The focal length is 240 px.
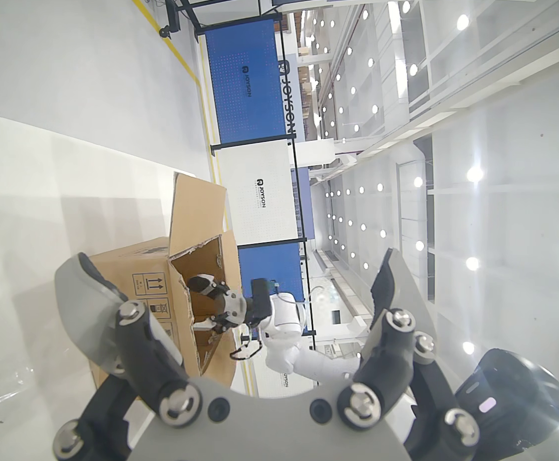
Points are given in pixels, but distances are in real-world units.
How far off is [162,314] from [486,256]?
14.848 ft

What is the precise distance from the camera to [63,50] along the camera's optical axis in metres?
1.021

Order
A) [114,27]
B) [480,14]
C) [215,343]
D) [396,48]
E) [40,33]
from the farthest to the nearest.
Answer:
[396,48] > [480,14] > [114,27] > [40,33] > [215,343]

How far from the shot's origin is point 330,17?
18.553 ft

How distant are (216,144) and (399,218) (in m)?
4.175

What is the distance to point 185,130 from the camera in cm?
244.7

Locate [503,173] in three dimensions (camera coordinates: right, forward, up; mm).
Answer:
(2957, 3106, 758)

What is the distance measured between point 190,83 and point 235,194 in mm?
1386

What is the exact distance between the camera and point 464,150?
3660 millimetres

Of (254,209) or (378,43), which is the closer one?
(254,209)

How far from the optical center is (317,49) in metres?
6.187

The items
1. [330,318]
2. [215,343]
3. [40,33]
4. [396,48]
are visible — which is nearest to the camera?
[215,343]

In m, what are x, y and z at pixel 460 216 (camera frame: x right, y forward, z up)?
(2.932, 3.876, 0.225)

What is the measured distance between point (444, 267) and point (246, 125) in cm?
420.5

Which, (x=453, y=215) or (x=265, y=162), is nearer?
(x=265, y=162)

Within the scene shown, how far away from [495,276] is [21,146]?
15.591ft

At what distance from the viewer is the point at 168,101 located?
6.955 feet

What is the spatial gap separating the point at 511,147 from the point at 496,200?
70.0cm

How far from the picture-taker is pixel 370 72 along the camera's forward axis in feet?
17.576

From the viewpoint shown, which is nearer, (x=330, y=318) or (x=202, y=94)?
(x=202, y=94)

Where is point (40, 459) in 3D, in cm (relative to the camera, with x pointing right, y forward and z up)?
(-29.9, 23.4, -28.6)

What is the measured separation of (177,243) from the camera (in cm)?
34.4

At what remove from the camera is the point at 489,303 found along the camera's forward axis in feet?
11.701
